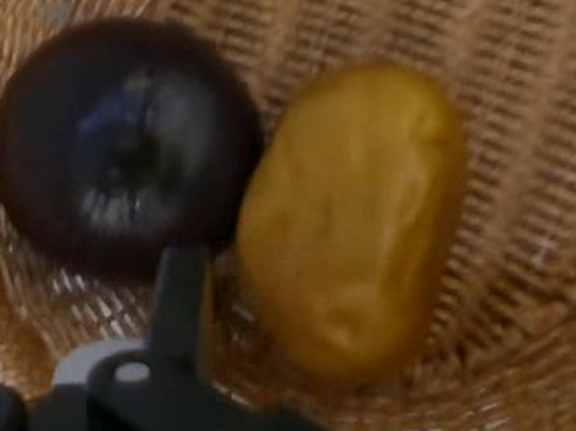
Could a parallel gripper set to 2.5 centimeters close around the potato at column 355, row 212?

No.

Q: distance between the purple vegetable at column 127, row 146 and the potato at column 355, row 212? Round it.

Around 7 centimeters.

How long is the potato at column 355, row 212 in actual size? Round it.

Around 9 centimeters.

